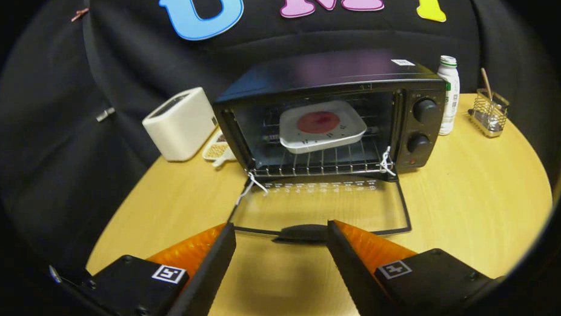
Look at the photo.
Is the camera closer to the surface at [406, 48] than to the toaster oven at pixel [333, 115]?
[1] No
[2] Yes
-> 1
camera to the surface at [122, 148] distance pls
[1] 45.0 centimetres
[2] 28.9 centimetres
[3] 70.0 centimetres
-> 3
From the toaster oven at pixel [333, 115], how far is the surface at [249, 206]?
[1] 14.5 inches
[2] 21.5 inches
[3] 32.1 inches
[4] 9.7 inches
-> 4
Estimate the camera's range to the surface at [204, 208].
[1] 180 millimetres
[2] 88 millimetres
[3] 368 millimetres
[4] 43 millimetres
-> 3
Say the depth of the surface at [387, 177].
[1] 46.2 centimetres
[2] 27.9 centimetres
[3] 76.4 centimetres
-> 2
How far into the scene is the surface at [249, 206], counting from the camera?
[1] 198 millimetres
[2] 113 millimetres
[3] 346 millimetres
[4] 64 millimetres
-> 3
